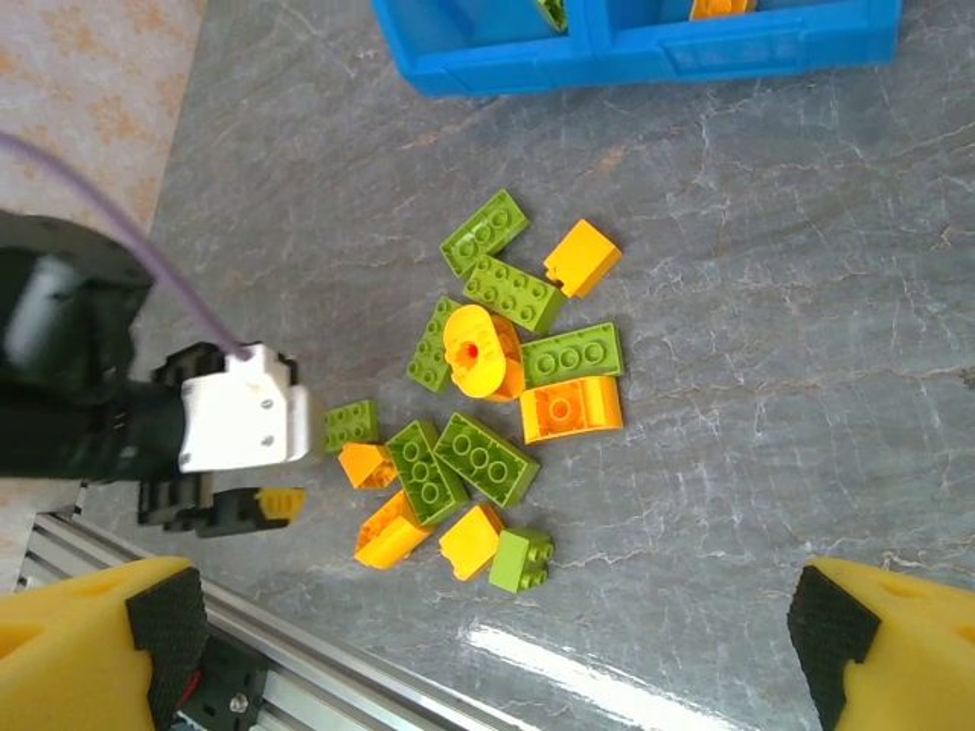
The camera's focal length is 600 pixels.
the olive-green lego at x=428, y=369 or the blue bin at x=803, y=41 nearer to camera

The blue bin.

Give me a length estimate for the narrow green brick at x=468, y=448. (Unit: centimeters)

About 6.9 cm.

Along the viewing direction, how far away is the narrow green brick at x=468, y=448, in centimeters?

About 39.3 cm.

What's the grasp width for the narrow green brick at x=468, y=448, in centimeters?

About 3.6 cm.

